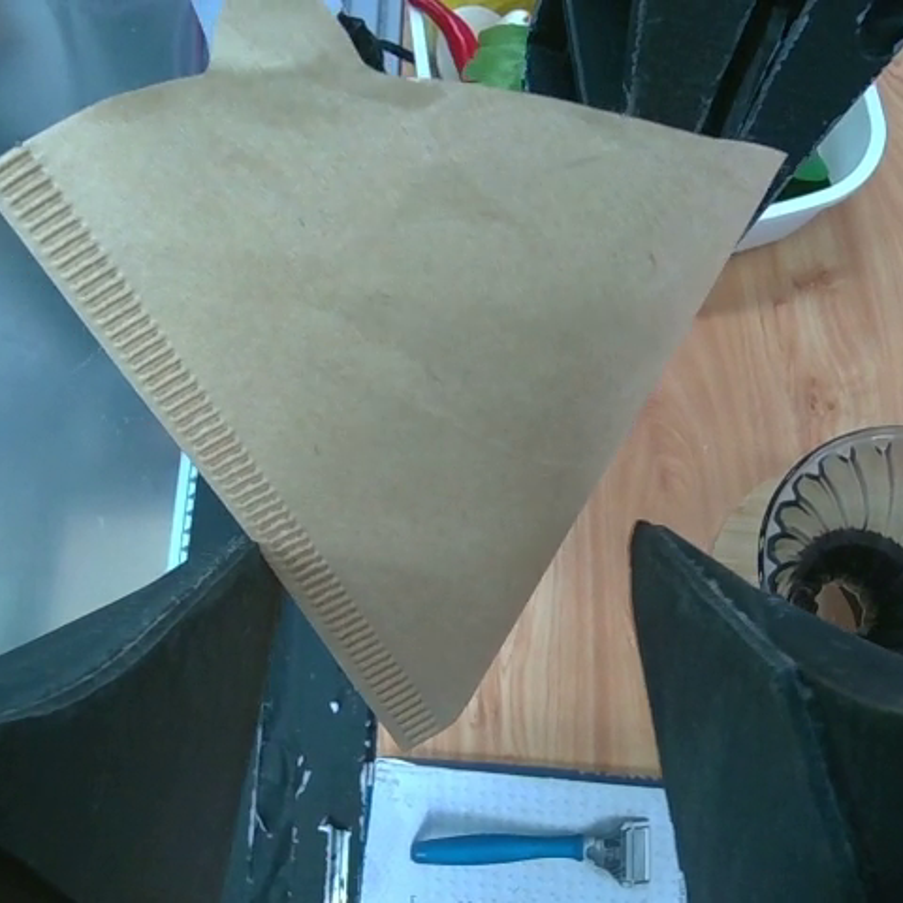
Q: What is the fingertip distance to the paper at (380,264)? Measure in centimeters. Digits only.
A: 5.6
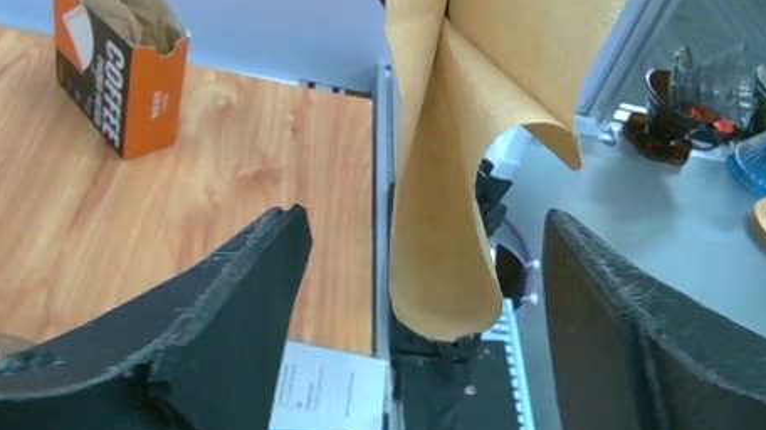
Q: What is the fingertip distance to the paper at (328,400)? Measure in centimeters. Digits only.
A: 41.2
